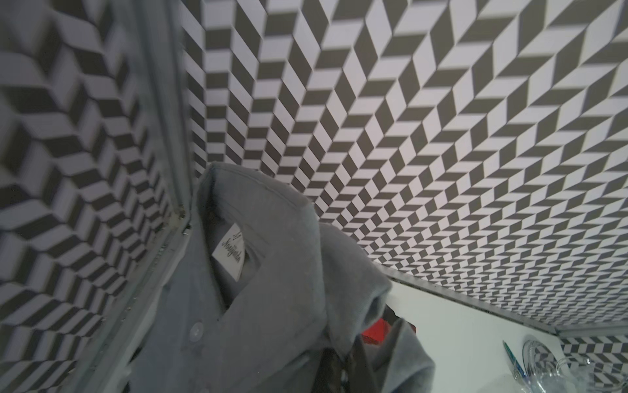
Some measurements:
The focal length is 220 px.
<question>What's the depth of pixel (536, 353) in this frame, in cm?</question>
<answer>64.9</answer>
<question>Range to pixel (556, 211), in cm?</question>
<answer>34.1</answer>
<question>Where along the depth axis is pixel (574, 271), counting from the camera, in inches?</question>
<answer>18.3</answer>
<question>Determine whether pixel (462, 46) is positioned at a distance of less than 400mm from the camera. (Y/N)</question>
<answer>Y</answer>
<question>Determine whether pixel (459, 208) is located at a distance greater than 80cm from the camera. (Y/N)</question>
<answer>N</answer>
